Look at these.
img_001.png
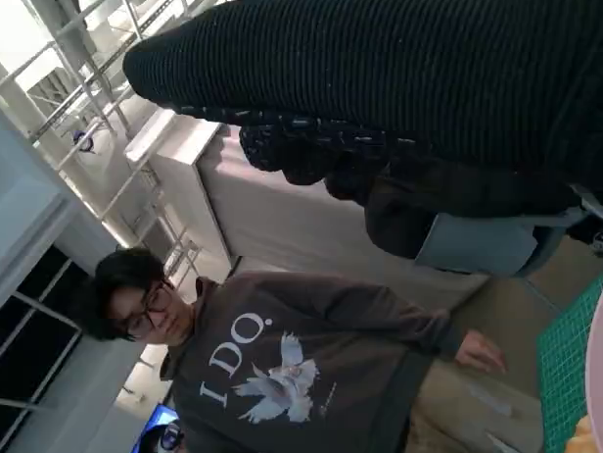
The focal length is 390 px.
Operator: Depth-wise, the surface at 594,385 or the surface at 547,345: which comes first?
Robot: The surface at 594,385.
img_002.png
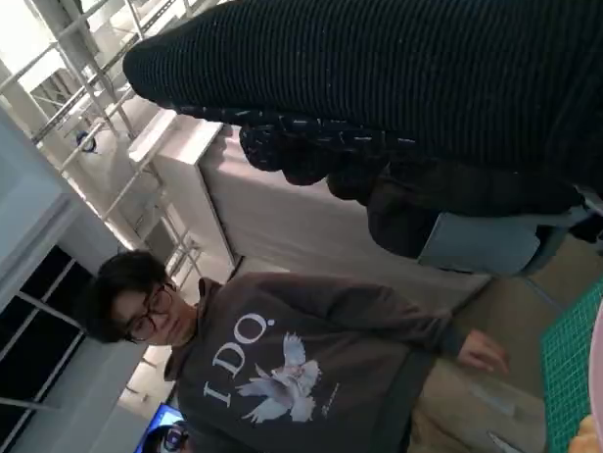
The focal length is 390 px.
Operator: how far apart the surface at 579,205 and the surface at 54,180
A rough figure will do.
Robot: 231 cm.
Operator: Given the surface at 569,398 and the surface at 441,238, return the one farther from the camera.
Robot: The surface at 441,238.
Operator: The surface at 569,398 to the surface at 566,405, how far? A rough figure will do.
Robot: 1 cm.
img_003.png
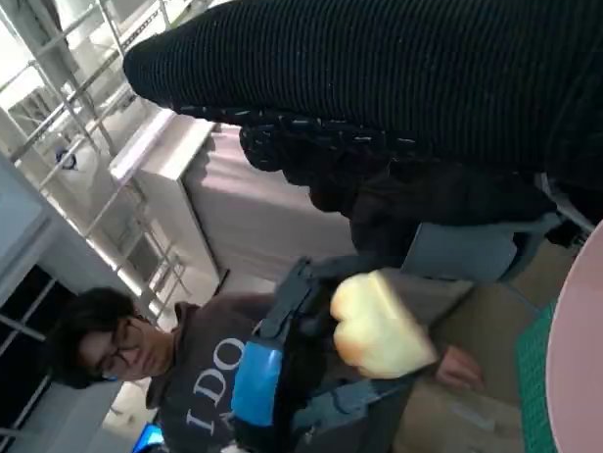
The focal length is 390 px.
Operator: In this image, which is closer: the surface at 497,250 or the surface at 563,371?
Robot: The surface at 563,371.
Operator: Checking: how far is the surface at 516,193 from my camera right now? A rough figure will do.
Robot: 116 cm.
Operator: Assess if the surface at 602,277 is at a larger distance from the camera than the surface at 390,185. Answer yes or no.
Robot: No.
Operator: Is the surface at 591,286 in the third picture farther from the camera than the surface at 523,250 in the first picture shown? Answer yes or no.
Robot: No.
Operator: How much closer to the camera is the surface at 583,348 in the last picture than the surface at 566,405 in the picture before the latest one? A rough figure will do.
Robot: 19 cm.
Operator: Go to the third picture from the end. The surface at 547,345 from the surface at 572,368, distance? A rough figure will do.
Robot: 7 cm.
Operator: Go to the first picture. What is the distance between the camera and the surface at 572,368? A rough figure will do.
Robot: 43 cm.
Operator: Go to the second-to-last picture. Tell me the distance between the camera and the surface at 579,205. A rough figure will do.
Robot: 117 cm.
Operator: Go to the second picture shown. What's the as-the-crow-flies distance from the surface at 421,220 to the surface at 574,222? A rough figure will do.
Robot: 47 cm.
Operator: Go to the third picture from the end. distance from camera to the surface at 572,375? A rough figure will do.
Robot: 43 cm.
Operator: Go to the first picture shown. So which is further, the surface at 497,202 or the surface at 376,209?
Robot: The surface at 376,209.
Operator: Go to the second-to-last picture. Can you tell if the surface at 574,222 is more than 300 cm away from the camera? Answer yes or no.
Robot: No.
